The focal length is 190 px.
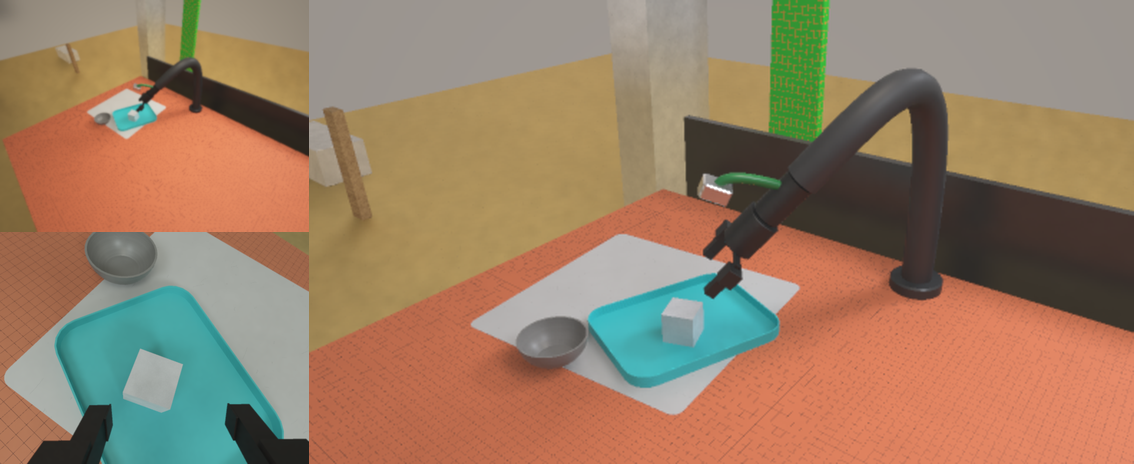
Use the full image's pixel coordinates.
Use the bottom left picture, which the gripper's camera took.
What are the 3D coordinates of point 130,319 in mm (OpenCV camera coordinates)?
(-35, -42, 276)

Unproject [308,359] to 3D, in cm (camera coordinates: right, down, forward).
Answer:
(24.2, 1.9, 29.8)

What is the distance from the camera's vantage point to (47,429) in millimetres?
212

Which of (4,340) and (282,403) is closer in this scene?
(4,340)

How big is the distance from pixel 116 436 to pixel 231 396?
0.511 ft

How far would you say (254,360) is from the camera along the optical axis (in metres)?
0.284

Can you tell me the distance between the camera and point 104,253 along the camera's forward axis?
1.001ft

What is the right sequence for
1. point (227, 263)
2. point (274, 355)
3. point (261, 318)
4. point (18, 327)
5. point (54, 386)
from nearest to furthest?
1. point (54, 386)
2. point (18, 327)
3. point (274, 355)
4. point (261, 318)
5. point (227, 263)

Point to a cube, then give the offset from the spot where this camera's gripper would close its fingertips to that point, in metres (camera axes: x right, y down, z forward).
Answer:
(152, 381), offset (-0.012, -0.010, 0.066)

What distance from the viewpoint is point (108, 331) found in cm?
26.4

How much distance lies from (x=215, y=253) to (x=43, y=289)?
0.302 m

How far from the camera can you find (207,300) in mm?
314

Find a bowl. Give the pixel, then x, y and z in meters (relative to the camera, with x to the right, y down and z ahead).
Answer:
(121, 256), at (-0.055, -0.153, 0.317)

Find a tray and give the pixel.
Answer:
(200, 391)

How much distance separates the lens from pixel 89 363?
9.59 inches

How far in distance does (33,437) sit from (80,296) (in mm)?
190

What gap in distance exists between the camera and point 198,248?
1.172 feet

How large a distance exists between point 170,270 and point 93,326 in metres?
0.164

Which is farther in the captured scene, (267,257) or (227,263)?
(267,257)

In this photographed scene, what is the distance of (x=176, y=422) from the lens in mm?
232
